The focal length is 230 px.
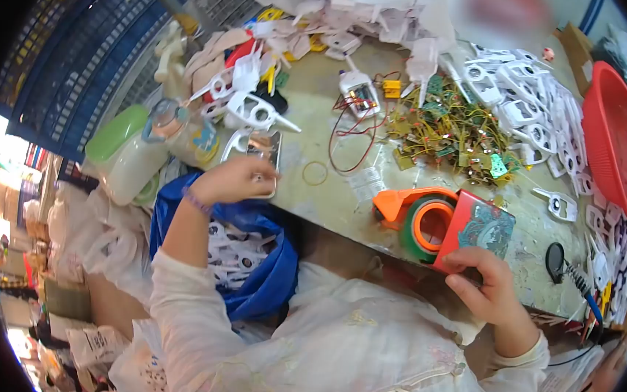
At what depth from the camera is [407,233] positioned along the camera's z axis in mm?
309

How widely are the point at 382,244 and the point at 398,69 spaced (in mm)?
393

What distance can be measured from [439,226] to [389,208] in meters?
0.12

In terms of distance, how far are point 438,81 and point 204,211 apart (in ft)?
1.65

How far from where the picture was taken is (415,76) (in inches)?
14.67

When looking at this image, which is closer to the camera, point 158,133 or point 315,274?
point 158,133

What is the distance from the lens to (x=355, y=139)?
422 mm

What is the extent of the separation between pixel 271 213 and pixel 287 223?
0.06 m

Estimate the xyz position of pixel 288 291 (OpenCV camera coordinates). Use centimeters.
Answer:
(-6.1, 22.6, 50.0)

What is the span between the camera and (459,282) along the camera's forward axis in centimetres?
19.5

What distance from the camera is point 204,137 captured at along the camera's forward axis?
0.43 metres

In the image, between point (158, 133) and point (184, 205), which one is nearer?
point (184, 205)

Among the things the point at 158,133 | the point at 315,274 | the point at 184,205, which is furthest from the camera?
the point at 315,274

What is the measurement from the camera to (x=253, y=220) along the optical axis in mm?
453

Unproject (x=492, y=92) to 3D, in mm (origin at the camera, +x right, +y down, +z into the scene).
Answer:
(359, -211, 312)

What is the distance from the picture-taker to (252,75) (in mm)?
438

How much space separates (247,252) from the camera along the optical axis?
0.52 m

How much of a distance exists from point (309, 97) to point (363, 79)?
0.13 meters

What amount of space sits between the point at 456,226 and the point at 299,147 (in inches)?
12.71

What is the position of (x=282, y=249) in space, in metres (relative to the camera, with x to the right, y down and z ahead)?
(-0.062, 0.106, 0.442)

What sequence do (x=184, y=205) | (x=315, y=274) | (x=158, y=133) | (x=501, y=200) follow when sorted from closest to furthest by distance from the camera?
(x=184, y=205) → (x=501, y=200) → (x=158, y=133) → (x=315, y=274)

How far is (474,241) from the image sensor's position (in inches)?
9.74
